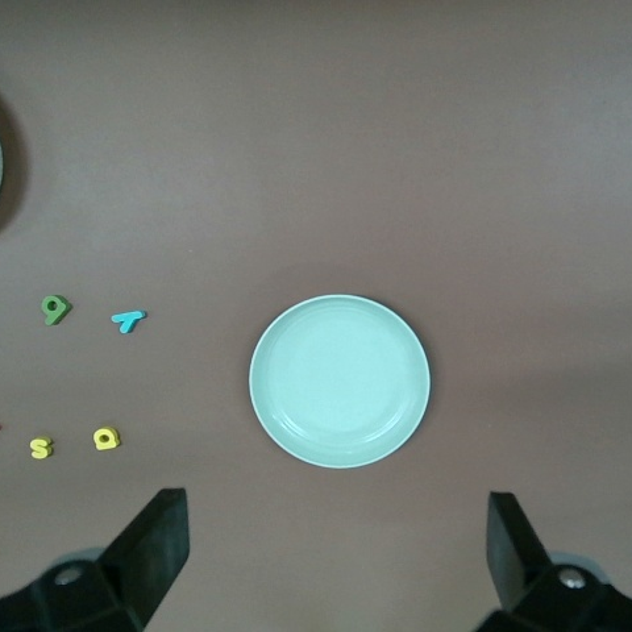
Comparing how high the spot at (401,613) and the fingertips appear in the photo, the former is lower.
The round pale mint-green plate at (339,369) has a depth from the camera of 22.8 in.
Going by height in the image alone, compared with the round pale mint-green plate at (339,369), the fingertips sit lower.
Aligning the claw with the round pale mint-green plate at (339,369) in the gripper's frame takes 1.1 in to the left and 1.8 in down.
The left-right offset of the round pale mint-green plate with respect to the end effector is 1.1 in to the left.
